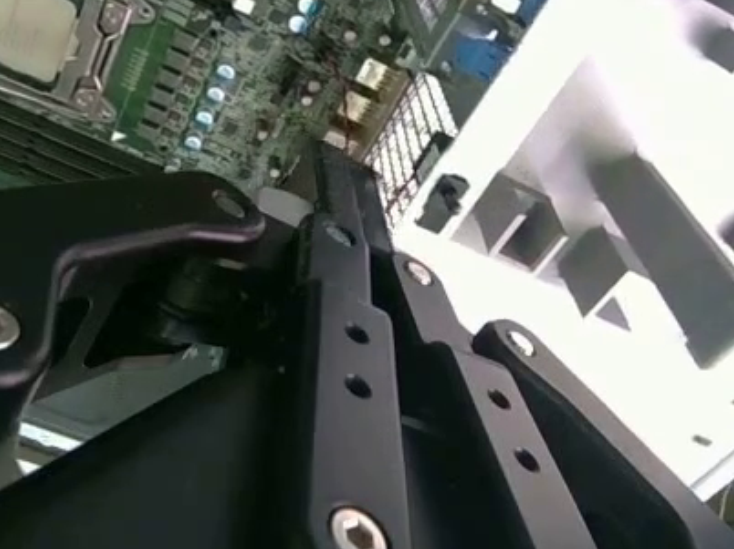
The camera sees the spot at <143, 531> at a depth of 6 cm.
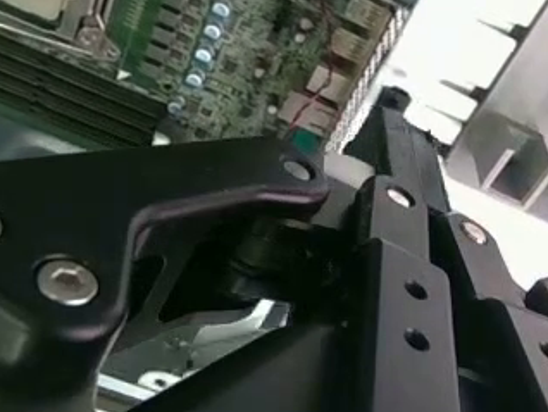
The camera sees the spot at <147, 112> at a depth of 38 cm.
